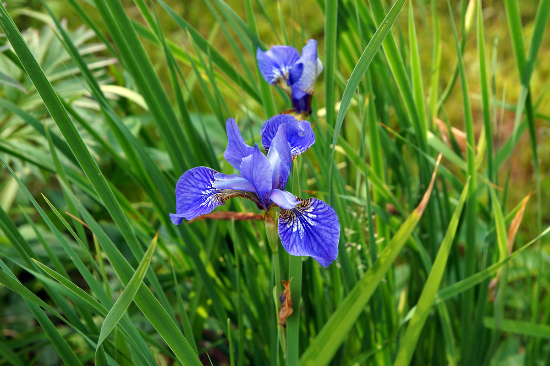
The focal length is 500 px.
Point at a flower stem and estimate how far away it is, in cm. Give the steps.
Pixel: (277, 270)
Edge pixels: (270, 210), (278, 363)
Apparent size = sqrt((278 - 270)**2 + (363 - 210)**2) = 153 px
Real size ~ 7.4 cm
Depth = focal length * real size / apparent size = 500 * 7.4 / 153 = 24.2 cm
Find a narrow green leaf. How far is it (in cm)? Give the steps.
Pixel: (127, 294)
Edge pixels: (97, 346), (157, 234)
Apparent size = sqrt((157 - 97)**2 + (346 - 234)**2) = 127 px
Real size ~ 5.5 cm
Depth = focal length * real size / apparent size = 500 * 5.5 / 127 = 21.7 cm
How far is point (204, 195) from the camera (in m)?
0.25
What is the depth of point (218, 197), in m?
0.25
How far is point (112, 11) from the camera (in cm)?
29.8
